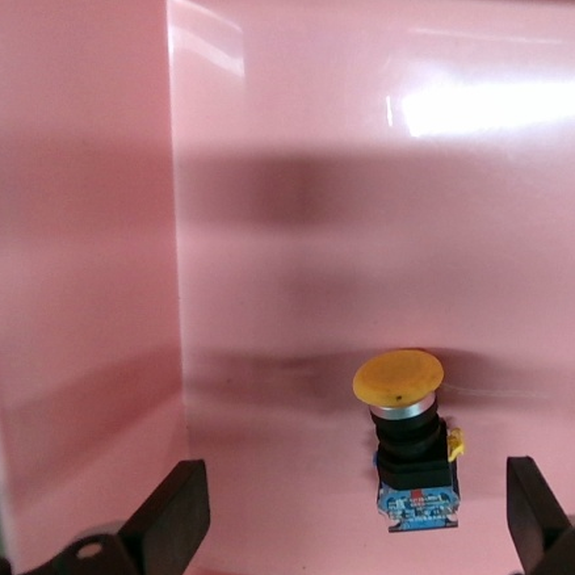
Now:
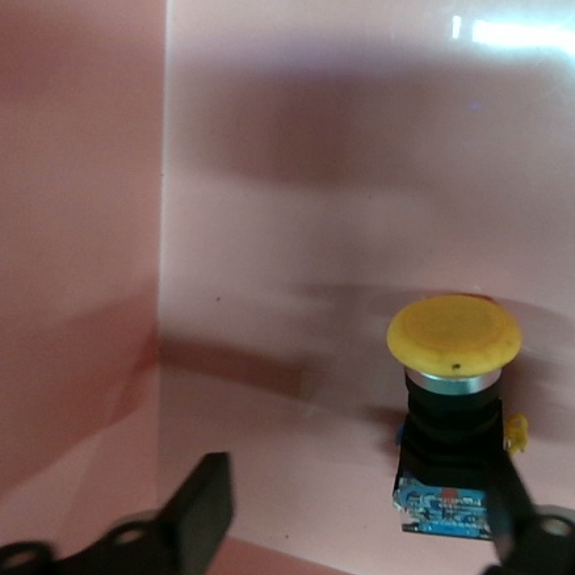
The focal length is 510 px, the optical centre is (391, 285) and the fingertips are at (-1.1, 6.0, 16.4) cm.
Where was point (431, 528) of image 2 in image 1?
[409, 525]
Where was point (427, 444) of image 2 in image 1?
[393, 459]
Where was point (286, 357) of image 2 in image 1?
[284, 417]
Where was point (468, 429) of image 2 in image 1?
[420, 442]
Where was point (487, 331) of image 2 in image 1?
[418, 370]
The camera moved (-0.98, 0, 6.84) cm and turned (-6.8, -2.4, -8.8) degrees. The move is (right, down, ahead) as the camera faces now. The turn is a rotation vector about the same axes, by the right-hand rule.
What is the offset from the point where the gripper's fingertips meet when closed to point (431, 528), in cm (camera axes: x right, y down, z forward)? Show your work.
Same point in image 1: (409, 525)
Lens distortion: small
Corrected for the turn = (409, 525) rotated by (6.8, 2.4, 8.8) degrees = (398, 457)
Shift in y = 457 - 528 = -71 px
Pixels from centre = 457 - 285 = 172 px
Depth = (focal length * move down - pixels from centre * move ahead) / shift = (510 * 0 - 172 * 6.84) / (-71) = (0 - 1176.48) / (-71) = -1176.48 / (-71) = 16.6 cm
Right of the camera = (x - centre x) * depth / focal length = (431 - 391) * 16.6 / 510 = 1.3 cm
Down from the camera = (y - centre y) * depth / focal length = (528 - 285) * 16.6 / 510 = 7.9 cm
From the fingertips = (right, down, depth) - fingertips = (1.3, 7.9, 16.6) - (-1.1, 6.0, 16.4) = (2.4, 1.9, 0.2) cm
If I closed now, would that point be between the fingertips? no
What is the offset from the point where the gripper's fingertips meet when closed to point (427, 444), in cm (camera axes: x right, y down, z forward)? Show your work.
Same point in image 1: (393, 459)
Lens distortion: small
Corrected for the turn = (393, 459) rotated by (6.8, 2.4, 8.8) degrees = (393, 394)
Shift in y = 394 - 444 = -50 px
Pixels from centre = 394 - 285 = 109 px
Depth = (focal length * move down - pixels from centre * move ahead) / shift = (510 * 0 - 109 * 6.84) / (-50) = (0 - 745.56) / (-50) = -745.56 / (-50) = 14.9 cm
Right of the camera = (x - centre x) * depth / focal length = (427 - 391) * 14.9 / 510 = 1.1 cm
Down from the camera = (y - centre y) * depth / focal length = (444 - 285) * 14.9 / 510 = 4.6 cm
From the fingertips = (right, down, depth) - fingertips = (1.1, 4.6, 14.9) - (-1.1, 6.0, 16.4) = (2.2, -1.4, -1.5) cm
If I closed now, would that point be between the fingertips? maybe
